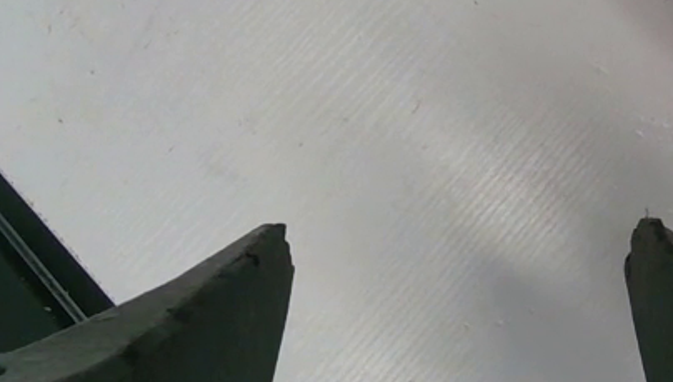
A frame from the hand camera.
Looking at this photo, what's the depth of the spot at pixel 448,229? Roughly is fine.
around 0.32 m

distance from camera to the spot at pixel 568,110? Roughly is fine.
around 0.30 m

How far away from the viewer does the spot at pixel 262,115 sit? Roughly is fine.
around 0.35 m

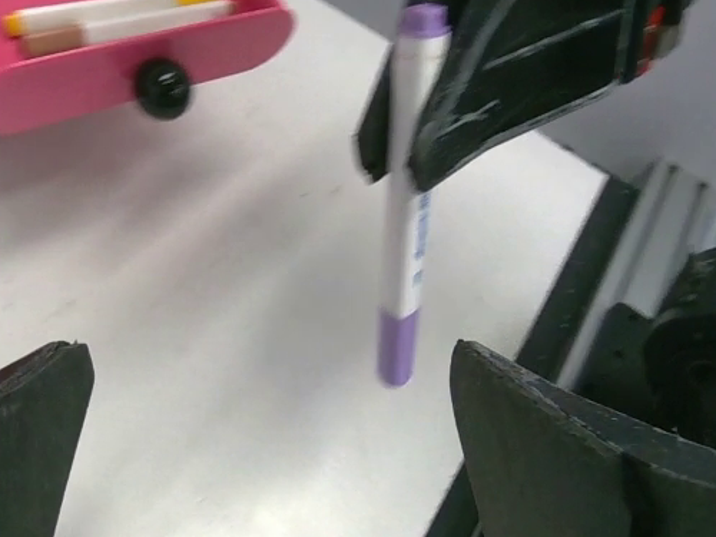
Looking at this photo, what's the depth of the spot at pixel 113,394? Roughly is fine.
around 0.32 m

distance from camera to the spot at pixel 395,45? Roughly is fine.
around 0.18 m

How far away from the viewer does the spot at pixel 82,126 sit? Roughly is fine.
around 0.42 m

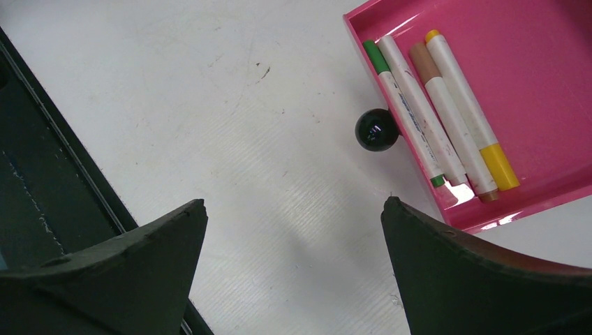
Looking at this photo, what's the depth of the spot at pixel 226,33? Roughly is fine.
around 0.38 m

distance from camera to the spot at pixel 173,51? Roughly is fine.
around 0.39 m

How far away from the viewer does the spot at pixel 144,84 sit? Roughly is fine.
around 0.38 m

